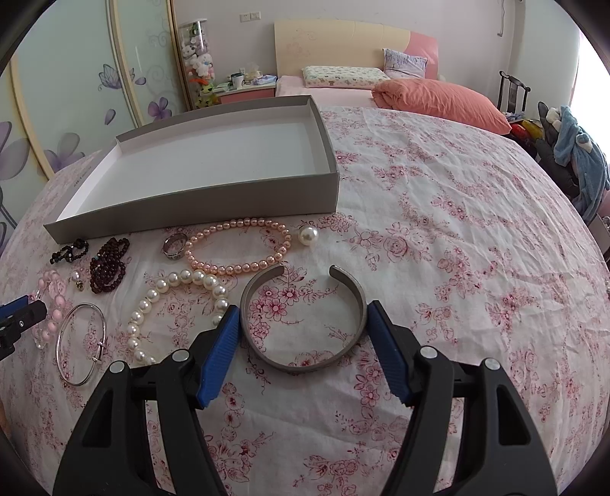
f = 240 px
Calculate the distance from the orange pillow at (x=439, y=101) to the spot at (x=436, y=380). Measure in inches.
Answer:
46.3 inches
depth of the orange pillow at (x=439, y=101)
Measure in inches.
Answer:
31.3 inches
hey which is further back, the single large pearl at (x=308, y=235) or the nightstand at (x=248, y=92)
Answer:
The nightstand
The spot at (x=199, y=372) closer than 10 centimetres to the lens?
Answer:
Yes
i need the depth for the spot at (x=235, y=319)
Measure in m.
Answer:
0.108 metres
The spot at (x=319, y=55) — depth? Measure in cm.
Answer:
148.2 centimetres
